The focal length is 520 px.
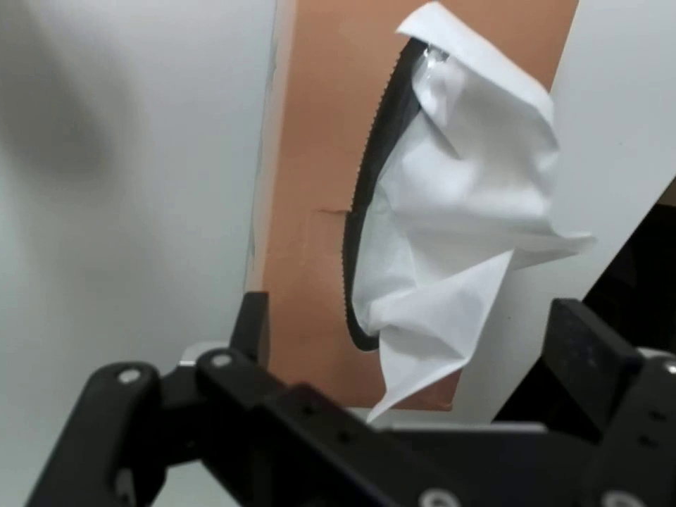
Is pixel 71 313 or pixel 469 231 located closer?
pixel 469 231

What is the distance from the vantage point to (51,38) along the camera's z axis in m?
0.29

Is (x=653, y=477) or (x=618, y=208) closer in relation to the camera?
(x=653, y=477)

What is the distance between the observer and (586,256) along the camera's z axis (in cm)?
42.3

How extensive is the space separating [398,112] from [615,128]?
0.24m

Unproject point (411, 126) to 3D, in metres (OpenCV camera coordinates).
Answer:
(0.032, -0.055, 0.226)

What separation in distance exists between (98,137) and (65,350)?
162mm

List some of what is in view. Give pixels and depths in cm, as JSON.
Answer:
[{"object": "box", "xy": [310, 141], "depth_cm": 22.0}]

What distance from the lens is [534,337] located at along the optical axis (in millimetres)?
451

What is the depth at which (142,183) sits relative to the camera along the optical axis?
0.34 meters

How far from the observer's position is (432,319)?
0.615ft

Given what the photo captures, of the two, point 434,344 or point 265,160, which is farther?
point 265,160

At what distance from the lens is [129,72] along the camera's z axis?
1.014 feet

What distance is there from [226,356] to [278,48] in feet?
0.58

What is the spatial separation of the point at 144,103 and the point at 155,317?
154 millimetres

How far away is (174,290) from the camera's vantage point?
0.37 m

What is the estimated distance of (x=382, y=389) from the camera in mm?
278

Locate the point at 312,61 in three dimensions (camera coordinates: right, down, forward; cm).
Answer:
(-1.0, -7.7, 20.7)
